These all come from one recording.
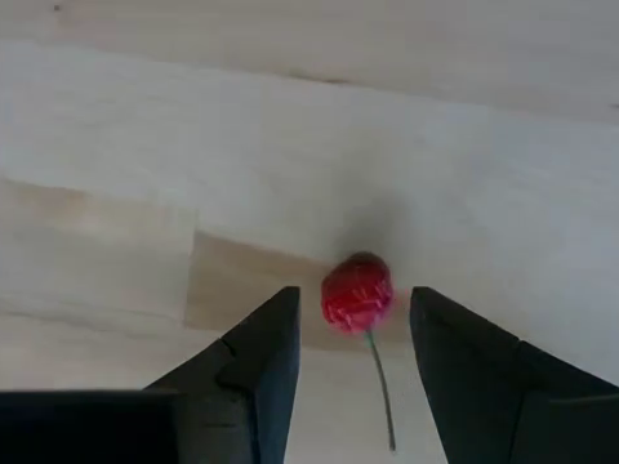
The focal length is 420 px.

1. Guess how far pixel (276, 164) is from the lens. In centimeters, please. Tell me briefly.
Looks like 12.6 cm.
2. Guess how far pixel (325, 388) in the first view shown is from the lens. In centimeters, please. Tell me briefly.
It's about 13.1 cm away.
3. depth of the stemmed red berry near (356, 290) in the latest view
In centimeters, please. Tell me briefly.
I'd estimate 11.5 cm.
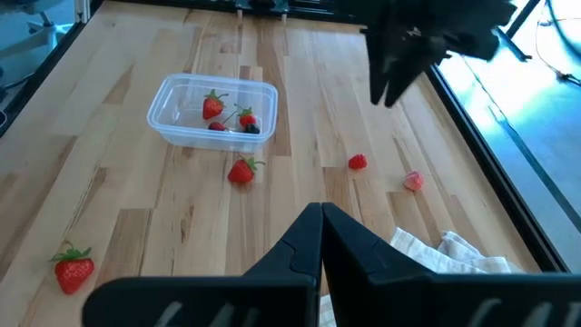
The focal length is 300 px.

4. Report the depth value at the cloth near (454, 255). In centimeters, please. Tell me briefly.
About 38.1 cm from the camera.
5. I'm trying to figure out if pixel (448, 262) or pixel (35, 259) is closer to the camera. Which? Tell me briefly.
pixel (35, 259)
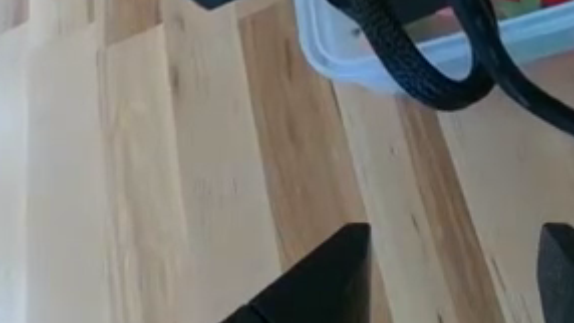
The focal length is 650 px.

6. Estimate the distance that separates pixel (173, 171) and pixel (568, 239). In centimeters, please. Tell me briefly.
Just about 26.5 cm.
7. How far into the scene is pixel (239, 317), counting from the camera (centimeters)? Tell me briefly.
Around 7.4 cm.
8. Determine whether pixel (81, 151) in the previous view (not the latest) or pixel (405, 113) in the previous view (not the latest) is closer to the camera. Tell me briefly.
Pixel (81, 151) in the previous view (not the latest) is closer.
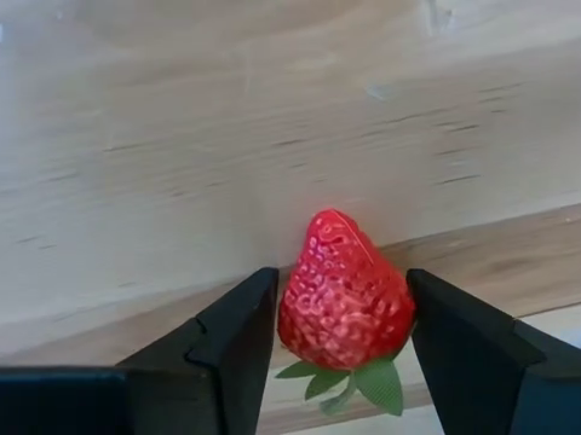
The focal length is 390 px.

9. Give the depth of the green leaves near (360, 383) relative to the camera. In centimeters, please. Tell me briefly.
Somewhere near 8.6 cm.
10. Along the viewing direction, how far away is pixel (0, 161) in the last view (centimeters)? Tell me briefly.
Pixel (0, 161) in the last view sits about 8.2 cm away.
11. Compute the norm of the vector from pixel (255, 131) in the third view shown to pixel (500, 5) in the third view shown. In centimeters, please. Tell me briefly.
About 13.3 cm apart.
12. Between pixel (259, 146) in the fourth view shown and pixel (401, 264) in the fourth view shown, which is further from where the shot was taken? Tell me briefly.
That's pixel (401, 264) in the fourth view shown.
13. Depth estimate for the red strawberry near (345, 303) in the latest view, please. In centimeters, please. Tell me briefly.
Depth: 8.2 cm.
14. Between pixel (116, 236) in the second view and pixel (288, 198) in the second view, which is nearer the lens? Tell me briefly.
Going with pixel (116, 236) in the second view.
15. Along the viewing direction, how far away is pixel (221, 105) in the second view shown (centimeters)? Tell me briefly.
I'd estimate 47.4 cm.
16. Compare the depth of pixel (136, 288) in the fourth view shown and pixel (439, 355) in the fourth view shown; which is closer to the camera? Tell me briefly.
Pixel (439, 355) in the fourth view shown is in front.
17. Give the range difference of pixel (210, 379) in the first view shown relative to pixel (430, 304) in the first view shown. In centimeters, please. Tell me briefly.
Something like -3.2 cm.
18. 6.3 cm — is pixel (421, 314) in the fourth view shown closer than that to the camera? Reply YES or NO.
NO.
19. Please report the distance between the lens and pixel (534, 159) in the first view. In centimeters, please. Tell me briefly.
It's about 12.0 cm away.
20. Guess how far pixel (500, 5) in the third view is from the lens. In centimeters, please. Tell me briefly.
28.8 cm.
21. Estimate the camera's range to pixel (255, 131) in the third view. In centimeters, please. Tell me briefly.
I'd estimate 32.9 cm.
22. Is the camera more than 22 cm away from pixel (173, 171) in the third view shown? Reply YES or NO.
YES.
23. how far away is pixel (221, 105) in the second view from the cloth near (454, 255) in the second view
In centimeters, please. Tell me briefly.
About 40.1 cm apart.
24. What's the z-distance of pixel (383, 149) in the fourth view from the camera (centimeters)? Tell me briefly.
It's 8.5 cm away.
